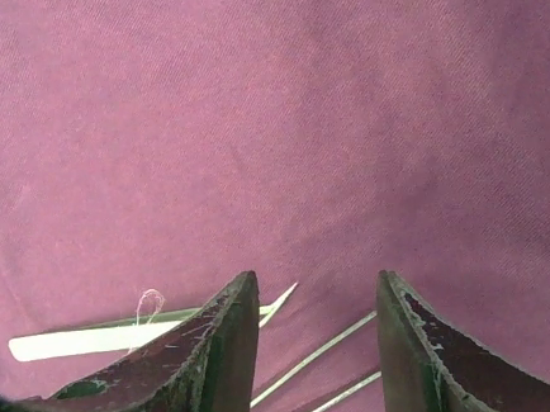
The along-axis distance from the fingertips to the cloth seen at (314, 91) works out to 4.5 centimetres.
The lateral offset of the cloth seen at (314, 91) from the gripper fingertips is 0.1 centimetres to the left.
